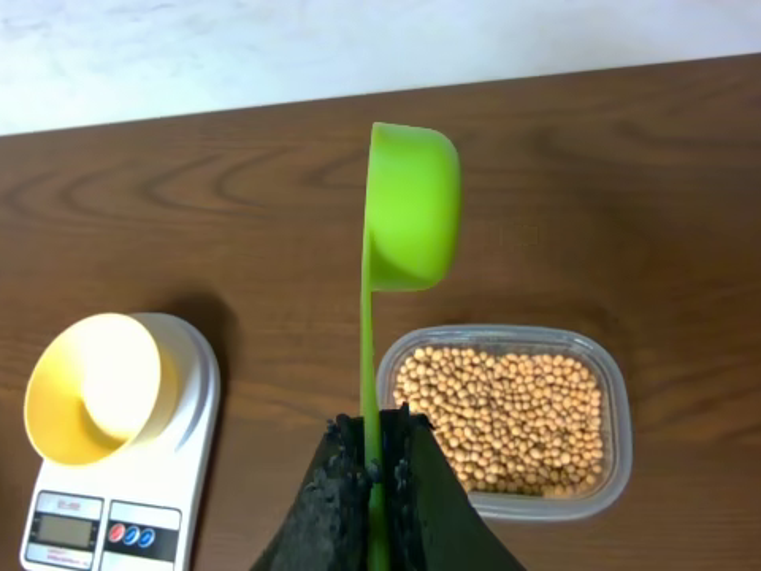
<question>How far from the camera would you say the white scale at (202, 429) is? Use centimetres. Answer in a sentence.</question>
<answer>Measured from the camera, the white scale at (202, 429) is 42.7 centimetres away.</answer>
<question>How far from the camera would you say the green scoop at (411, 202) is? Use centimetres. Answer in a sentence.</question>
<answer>Measured from the camera, the green scoop at (411, 202) is 13.1 centimetres away.</answer>
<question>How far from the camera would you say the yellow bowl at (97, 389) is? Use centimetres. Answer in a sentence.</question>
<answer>Measured from the camera, the yellow bowl at (97, 389) is 43.7 centimetres away.</answer>
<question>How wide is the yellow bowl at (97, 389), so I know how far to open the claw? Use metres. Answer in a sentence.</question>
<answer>The yellow bowl at (97, 389) measures 0.125 metres across.</answer>
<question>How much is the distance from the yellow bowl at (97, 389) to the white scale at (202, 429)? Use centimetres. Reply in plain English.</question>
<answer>Straight-line distance, the yellow bowl at (97, 389) to the white scale at (202, 429): 9.8 centimetres.</answer>
